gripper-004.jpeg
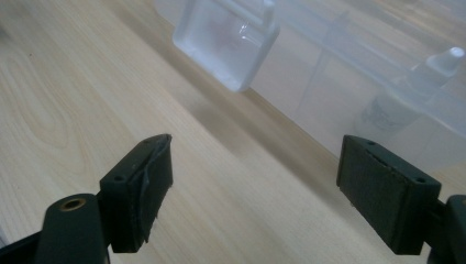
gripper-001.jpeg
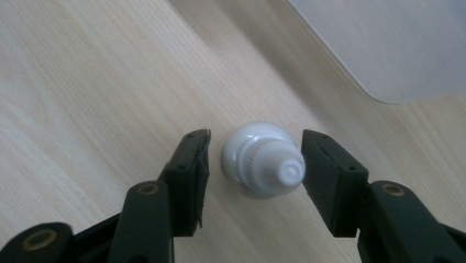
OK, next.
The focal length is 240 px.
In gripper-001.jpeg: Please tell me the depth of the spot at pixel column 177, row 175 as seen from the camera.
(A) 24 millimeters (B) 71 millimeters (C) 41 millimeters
B
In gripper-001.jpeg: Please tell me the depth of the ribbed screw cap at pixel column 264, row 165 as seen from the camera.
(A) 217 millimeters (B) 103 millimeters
B
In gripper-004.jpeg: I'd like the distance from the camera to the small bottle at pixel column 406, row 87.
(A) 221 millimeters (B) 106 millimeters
B
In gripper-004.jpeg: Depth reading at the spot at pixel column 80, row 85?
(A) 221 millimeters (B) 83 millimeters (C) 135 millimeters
A
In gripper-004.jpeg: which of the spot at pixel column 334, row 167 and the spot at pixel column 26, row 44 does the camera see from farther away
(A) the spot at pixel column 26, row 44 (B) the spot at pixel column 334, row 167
A
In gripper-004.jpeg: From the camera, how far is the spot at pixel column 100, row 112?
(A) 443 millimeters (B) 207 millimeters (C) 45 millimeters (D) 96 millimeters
B
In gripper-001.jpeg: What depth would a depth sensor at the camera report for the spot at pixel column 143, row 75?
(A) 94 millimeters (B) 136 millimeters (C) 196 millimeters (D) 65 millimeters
B
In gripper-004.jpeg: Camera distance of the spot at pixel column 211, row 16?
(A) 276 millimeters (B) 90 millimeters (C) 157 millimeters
C
